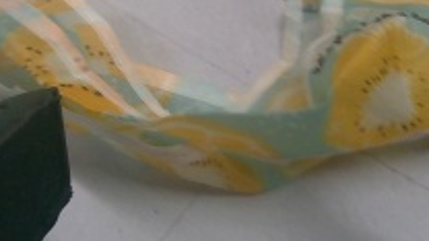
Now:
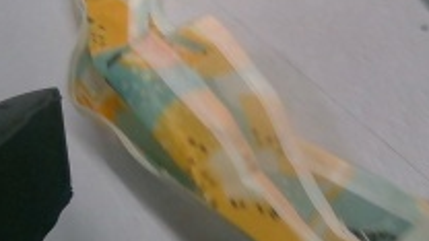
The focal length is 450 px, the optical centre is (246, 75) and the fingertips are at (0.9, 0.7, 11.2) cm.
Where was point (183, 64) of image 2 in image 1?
[28, 5]
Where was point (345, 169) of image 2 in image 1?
[173, 79]
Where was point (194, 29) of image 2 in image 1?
out of view
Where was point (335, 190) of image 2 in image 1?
[165, 95]
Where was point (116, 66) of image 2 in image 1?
out of view
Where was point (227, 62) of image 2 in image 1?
[68, 5]
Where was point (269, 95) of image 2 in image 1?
[101, 25]
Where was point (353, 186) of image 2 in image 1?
[179, 90]
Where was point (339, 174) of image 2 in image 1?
[168, 83]
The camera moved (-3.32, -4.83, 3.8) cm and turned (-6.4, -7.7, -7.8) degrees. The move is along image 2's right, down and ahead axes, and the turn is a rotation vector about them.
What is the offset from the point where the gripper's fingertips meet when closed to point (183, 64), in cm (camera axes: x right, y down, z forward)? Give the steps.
In image 1: (28, 5)
Lens distortion: small
Corrected for the turn = (28, 5) rotated by (6.4, 7.7, 7.8) degrees = (108, -67)
Disparity in y = -67 - 64 = -131 px
Pixels from centre = -67 - 75 = -142 px
Depth = (focal length · move down - pixels from centre · move ahead) / disparity = (450 · (-4.83) - (-142) · 3.8) / (-131) = (-2173.5 - (-539.6)) / (-131) = -1633.9 / (-131) = 12.5 cm
Right of the camera = (x - centre x) · depth / focal length = (183 - 246) · 12.5 / 450 = -1.8 cm
Down from the camera = (y - centre y) · depth / focal length = (64 - 75) · 12.5 / 450 = -0.3 cm
From the fingertips = (right, down, depth) - fingertips = (-1.8, -0.3, 12.5) - (0.9, 0.7, 11.2) = (-2.7, -1.0, 1.3) cm
Between the fingers? maybe
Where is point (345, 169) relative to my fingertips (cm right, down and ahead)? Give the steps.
In image 1: (173, 79)
Lens distortion: small
Corrected for the turn = (173, 79) rotated by (6.4, 7.7, 7.8) degrees = (237, 23)
Disparity in y = 23 - 169 = -146 px
Pixels from centre = 23 - 75 = -52 px
Depth = (focal length · move down - pixels from centre · move ahead) / disparity = (450 · (-4.83) - (-52) · 3.8) / (-146) = (-2173.5 - (-197.6)) / (-146) = -1975.9 / (-146) = 13.5 cm
Right of the camera = (x - centre x) · depth / focal length = (345 - 246) · 13.5 / 450 = 3.0 cm
Down from the camera = (y - centre y) · depth / focal length = (169 - 75) · 13.5 / 450 = 2.8 cm
From the fingertips = (right, down, depth) - fingertips = (3.0, 2.8, 13.5) - (0.9, 0.7, 11.2) = (2.1, 2.1, 2.3) cm
Between the fingers? no
